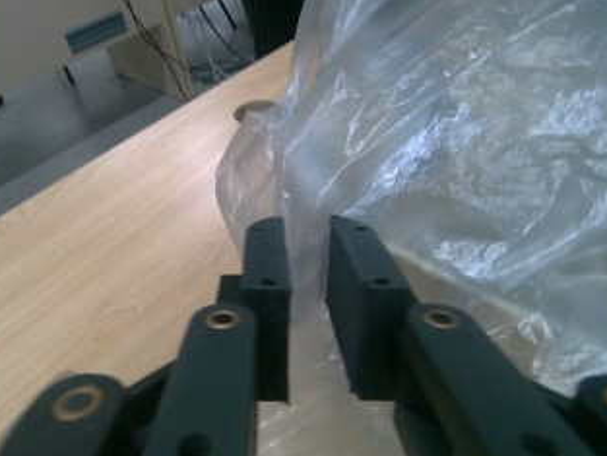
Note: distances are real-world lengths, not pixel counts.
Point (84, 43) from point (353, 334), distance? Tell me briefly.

1526 millimetres or so.

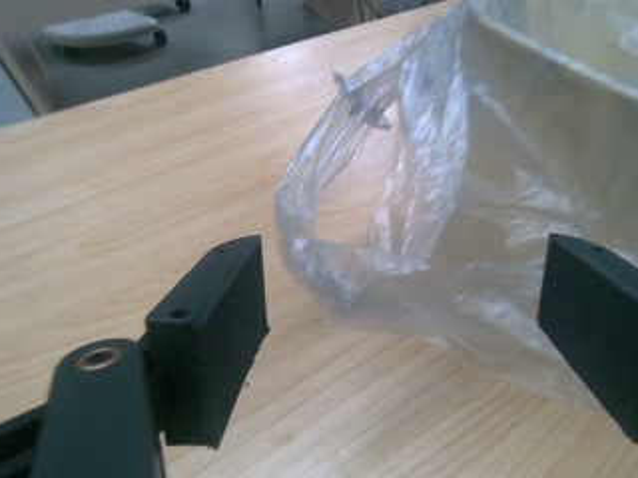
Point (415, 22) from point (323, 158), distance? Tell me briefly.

388 millimetres or so.

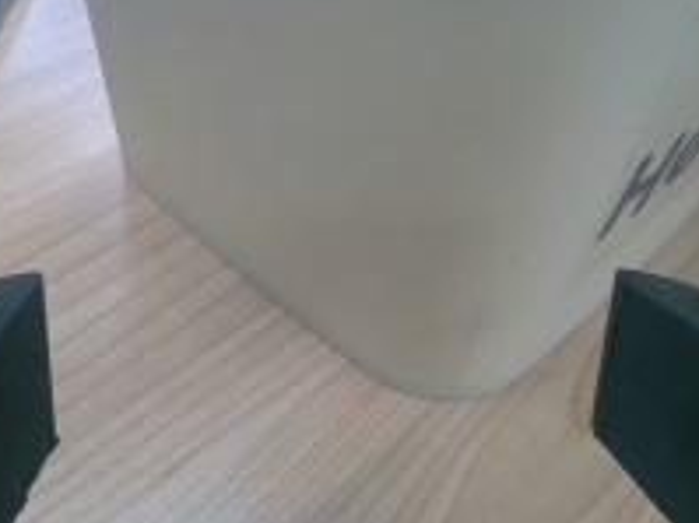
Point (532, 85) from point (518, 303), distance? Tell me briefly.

53 millimetres or so.

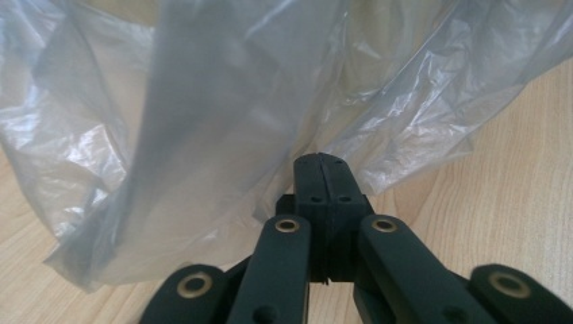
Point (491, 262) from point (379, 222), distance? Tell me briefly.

106 millimetres or so.

